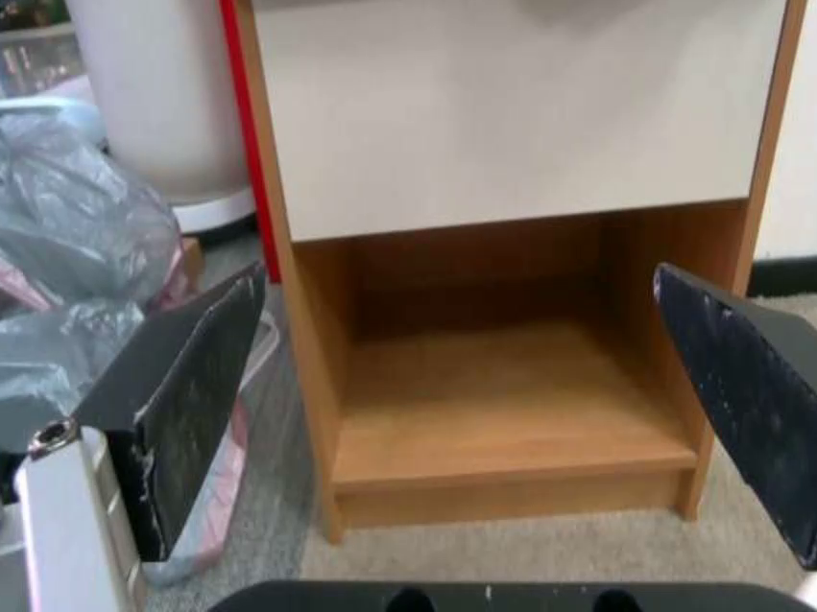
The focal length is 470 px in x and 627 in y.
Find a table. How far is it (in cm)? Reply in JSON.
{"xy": [519, 95], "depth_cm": 32.6}
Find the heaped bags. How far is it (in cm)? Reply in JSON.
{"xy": [49, 237], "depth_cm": 60.7}
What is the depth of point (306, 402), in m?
0.432
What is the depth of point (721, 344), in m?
0.095
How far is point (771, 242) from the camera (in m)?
0.700
